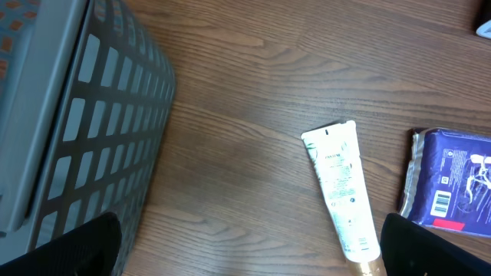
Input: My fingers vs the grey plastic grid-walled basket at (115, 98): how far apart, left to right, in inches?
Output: 3.8 left
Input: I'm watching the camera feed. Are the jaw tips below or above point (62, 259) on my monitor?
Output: above
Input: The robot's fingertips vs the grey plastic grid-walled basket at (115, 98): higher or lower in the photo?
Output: lower
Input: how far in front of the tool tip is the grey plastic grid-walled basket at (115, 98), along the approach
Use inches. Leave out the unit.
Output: 4.2
